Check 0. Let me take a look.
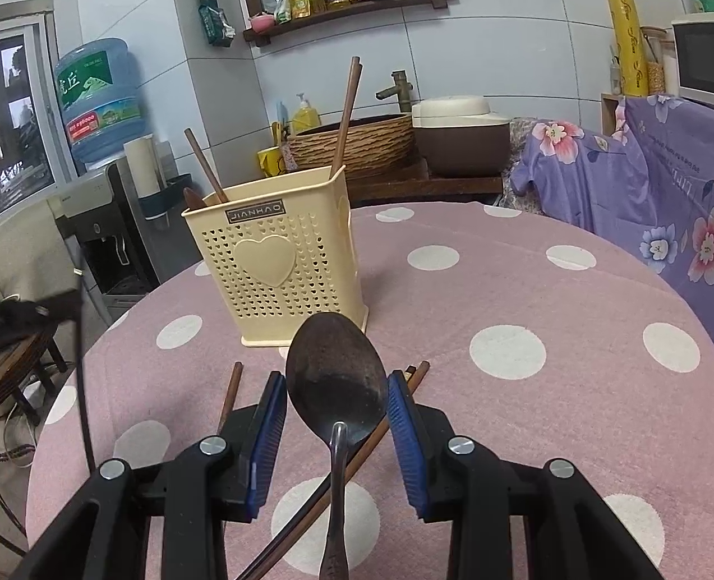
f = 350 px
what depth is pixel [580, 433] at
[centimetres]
18.9 cm

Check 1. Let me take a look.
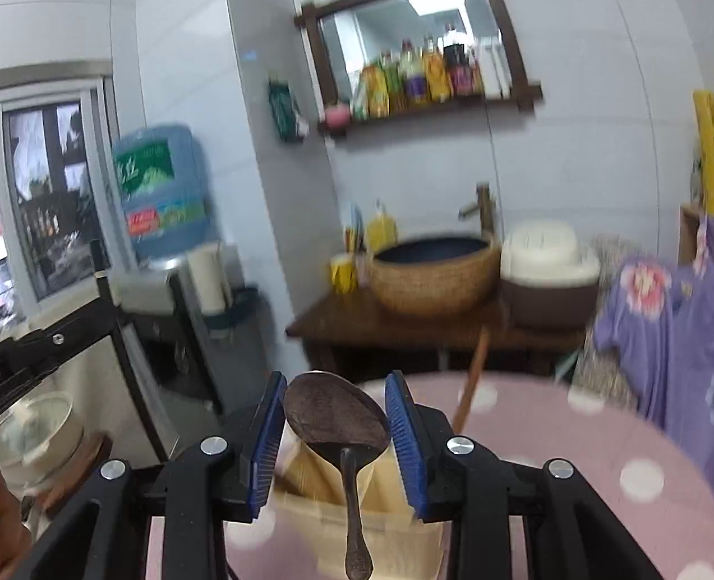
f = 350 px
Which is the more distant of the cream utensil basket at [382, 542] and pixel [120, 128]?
Pixel [120, 128]

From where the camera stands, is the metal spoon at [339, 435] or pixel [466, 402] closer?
The metal spoon at [339, 435]

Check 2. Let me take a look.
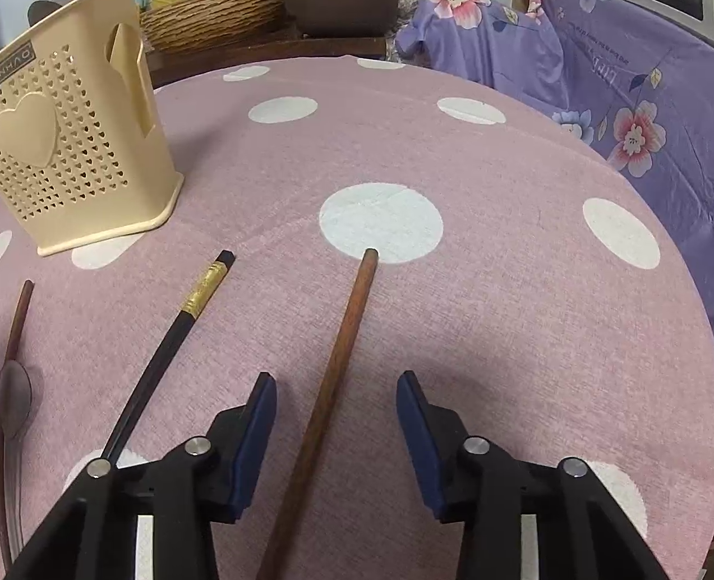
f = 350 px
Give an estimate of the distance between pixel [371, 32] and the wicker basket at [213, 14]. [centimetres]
33.1 cm

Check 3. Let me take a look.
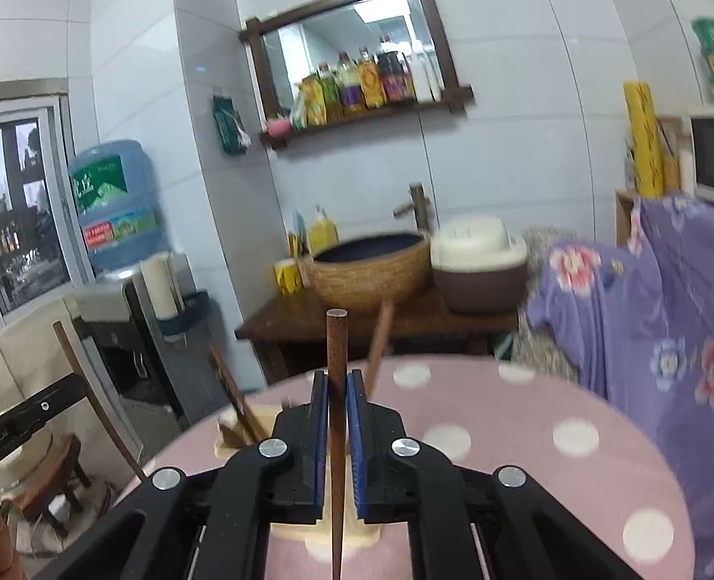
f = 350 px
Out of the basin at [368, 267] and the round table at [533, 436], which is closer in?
The round table

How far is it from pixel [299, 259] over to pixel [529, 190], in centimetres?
85.6 cm

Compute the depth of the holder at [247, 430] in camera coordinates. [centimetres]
32.7 cm

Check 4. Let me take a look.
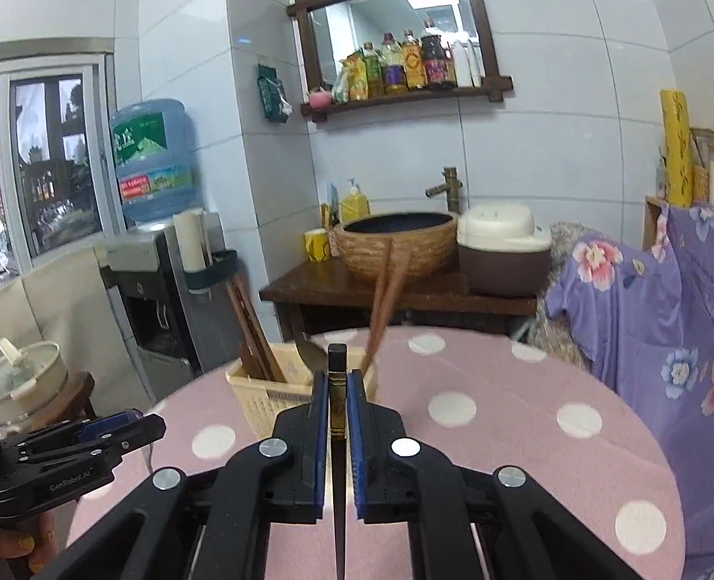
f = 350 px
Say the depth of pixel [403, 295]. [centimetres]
86.3 cm

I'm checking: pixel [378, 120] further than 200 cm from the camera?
Nope

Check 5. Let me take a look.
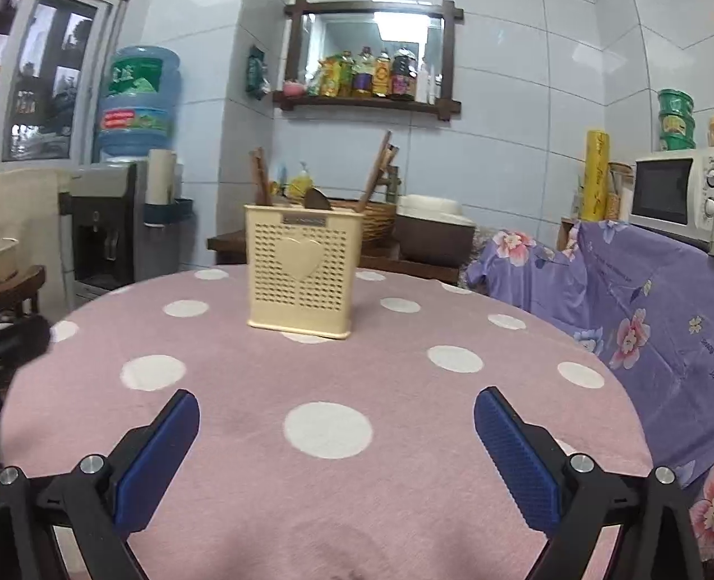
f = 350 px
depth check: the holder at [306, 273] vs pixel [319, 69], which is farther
Pixel [319, 69]

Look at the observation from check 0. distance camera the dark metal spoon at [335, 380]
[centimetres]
12.4 cm

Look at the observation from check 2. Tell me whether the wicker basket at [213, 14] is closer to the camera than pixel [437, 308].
Nope

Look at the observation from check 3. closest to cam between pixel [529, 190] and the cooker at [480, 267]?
The cooker at [480, 267]

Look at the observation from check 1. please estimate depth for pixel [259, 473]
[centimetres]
6.9 cm

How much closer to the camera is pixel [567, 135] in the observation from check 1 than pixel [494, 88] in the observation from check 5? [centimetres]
31.0 cm

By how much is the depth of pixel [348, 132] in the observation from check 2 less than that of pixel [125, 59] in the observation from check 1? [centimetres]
60.0 cm

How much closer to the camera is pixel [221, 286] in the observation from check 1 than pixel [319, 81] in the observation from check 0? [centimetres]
24.9 cm

